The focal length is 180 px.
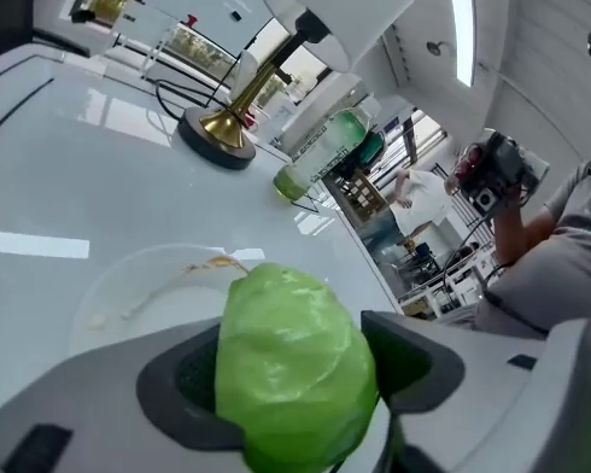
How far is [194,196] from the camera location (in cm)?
17.8

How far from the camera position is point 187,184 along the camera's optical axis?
0.18m

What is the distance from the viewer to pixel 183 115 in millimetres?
203

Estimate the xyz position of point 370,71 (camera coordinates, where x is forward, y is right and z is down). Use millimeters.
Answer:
(2276, 1268, -2793)

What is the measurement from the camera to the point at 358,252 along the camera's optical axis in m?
0.46

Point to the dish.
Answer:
(134, 288)

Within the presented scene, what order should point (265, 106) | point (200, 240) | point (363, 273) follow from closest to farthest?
point (200, 240), point (363, 273), point (265, 106)

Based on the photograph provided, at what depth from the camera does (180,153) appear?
0.631 ft

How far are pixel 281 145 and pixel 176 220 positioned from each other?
10.135 feet

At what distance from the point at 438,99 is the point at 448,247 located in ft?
12.85

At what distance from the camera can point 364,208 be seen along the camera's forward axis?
11.840 feet

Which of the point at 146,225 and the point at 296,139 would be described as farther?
the point at 296,139

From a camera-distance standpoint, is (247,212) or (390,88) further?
(390,88)

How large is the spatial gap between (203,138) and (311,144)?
161mm

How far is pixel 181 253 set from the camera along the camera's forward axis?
13.1cm

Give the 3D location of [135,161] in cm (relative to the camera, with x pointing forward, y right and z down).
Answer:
(14.0, -16.0, -7.3)

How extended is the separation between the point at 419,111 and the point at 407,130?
2.175 feet

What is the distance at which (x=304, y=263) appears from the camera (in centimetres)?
25.3

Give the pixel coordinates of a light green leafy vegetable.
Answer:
(296, 368)
